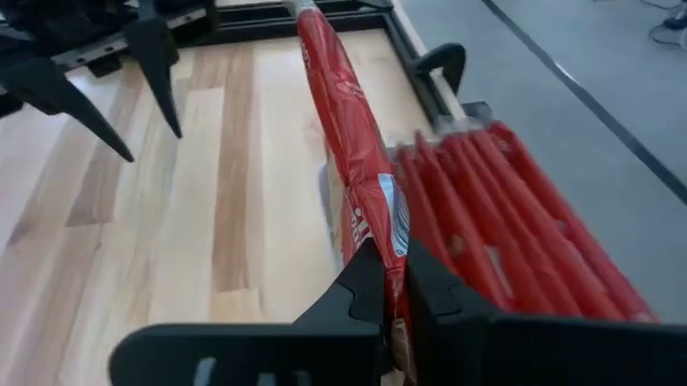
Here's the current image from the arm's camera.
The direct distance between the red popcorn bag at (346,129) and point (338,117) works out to 0.6cm.
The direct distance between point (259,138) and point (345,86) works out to 26.5cm.
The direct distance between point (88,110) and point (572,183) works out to 163.0cm.
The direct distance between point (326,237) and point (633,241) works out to 144.5cm.
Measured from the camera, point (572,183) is 143.2cm away.
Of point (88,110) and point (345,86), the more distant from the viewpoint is point (88,110).
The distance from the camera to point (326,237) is 29.5cm.
